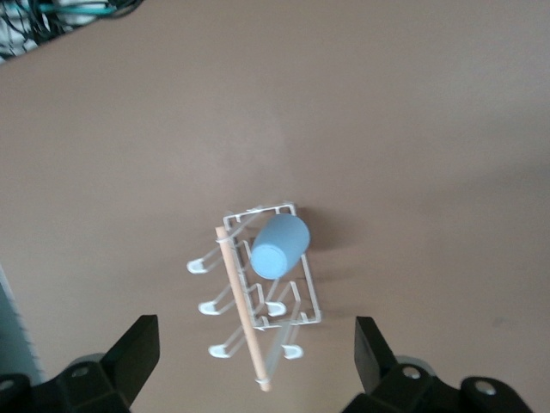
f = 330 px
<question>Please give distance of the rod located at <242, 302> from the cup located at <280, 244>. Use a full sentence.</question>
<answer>The estimated distance from the cup located at <280, 244> to the rod located at <242, 302> is 9.6 cm.</answer>
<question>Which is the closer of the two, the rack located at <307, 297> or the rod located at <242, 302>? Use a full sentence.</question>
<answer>Of the rack located at <307, 297> and the rod located at <242, 302>, the one in front from the camera's view is the rod.</answer>
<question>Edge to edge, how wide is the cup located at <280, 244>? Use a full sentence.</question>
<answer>The width of the cup located at <280, 244> is 7.0 cm.</answer>
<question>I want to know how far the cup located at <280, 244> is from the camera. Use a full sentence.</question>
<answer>Measured from the camera, the cup located at <280, 244> is 45.0 cm away.</answer>
